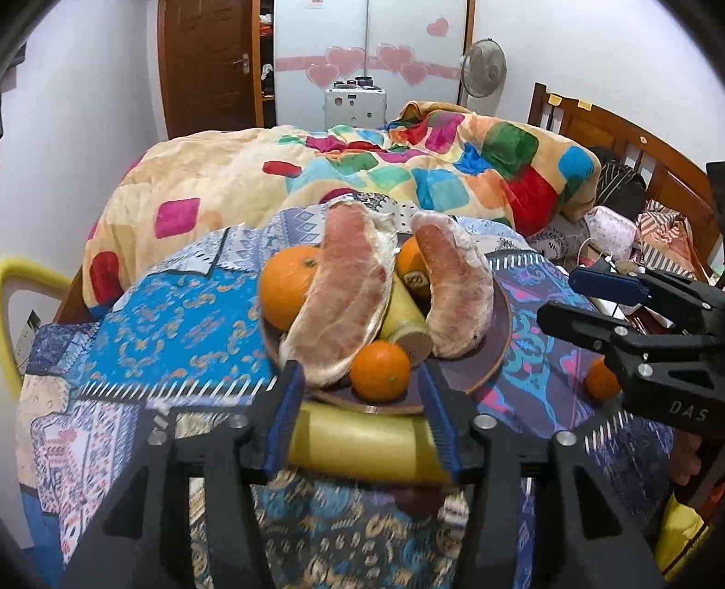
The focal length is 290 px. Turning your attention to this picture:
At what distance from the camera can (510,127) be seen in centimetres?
56.1

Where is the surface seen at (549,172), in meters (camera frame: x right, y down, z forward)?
(0.408, -0.267, 0.482)

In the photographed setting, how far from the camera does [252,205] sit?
0.44 metres

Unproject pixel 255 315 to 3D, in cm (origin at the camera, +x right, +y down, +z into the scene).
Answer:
(-8.9, 1.7, 22.5)

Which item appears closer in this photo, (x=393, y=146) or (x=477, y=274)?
(x=477, y=274)

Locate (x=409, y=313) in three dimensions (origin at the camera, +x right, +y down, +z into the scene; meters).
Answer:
(0.030, 0.012, 0.179)

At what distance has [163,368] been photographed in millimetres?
179

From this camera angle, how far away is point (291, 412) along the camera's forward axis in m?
0.09

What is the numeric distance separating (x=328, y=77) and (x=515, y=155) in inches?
61.03

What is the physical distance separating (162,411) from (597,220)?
1084 mm

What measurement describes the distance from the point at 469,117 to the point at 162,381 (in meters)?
0.89

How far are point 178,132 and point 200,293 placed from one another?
258.1cm

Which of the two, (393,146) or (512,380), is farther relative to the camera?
(393,146)

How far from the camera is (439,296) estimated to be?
187 millimetres

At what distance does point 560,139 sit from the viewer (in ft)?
1.55

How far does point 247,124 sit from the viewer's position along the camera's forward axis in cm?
196.2

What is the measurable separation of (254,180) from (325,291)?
410 mm

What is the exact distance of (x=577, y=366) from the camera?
0.18 m

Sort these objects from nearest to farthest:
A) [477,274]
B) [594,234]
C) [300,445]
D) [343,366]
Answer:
[300,445], [343,366], [477,274], [594,234]

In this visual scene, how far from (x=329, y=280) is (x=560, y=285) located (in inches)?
9.98

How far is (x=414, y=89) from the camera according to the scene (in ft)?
5.33

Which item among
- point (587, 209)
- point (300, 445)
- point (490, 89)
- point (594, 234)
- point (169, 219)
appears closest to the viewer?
point (300, 445)
